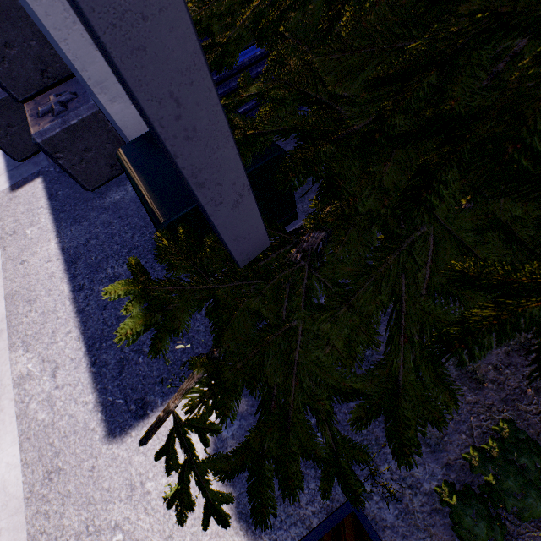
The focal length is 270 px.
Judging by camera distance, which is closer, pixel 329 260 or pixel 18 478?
pixel 329 260

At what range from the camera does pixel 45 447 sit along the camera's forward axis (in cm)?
269

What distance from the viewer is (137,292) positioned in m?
1.20

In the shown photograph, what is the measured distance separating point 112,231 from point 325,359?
3.92 metres

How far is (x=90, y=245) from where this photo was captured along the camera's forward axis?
3875mm

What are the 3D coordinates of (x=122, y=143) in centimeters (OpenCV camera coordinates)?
(-216, -186, 396)

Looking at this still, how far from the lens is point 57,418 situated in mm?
2799

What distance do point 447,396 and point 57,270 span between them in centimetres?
458

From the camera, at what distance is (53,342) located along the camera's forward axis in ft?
10.6

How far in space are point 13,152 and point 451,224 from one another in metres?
6.88

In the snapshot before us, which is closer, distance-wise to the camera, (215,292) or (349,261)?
(349,261)

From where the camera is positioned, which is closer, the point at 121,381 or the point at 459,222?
the point at 459,222

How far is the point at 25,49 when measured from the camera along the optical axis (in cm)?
350

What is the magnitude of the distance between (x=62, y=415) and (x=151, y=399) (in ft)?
3.31

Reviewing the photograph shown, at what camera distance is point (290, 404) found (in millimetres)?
1016

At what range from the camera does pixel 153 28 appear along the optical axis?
0.50 meters

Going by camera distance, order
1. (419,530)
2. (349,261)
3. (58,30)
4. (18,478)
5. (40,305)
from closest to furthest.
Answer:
1. (349,261)
2. (419,530)
3. (58,30)
4. (18,478)
5. (40,305)

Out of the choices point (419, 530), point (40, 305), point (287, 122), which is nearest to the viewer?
point (287, 122)

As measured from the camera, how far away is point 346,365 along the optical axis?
108cm

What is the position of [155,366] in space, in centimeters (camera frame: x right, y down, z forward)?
(-120, 101, 283)

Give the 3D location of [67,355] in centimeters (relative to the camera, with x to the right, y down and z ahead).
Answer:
(-234, 98, 311)

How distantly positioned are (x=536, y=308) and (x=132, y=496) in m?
3.13

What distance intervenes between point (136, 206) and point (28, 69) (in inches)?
85.7
